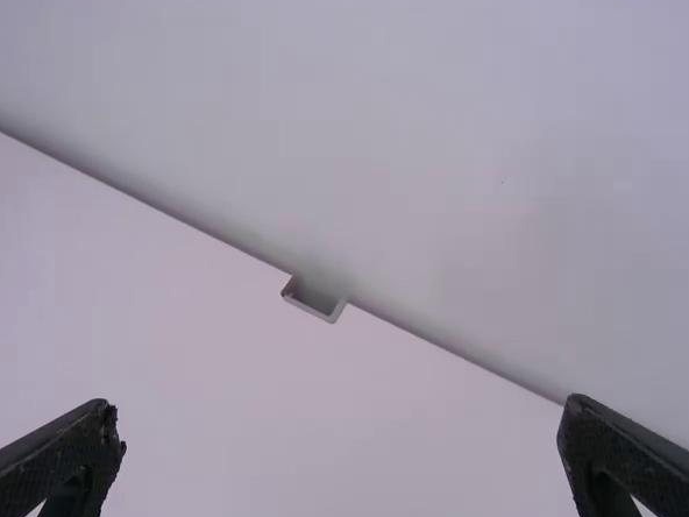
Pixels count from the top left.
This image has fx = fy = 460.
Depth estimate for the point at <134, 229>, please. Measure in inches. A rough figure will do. 20 inches
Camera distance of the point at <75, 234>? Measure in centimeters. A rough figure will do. 49 centimeters
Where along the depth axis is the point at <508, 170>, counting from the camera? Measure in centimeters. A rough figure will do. 32 centimeters
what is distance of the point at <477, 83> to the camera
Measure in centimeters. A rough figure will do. 29 centimeters
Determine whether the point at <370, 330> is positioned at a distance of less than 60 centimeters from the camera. yes
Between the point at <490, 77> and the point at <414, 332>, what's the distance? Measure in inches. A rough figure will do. 11 inches
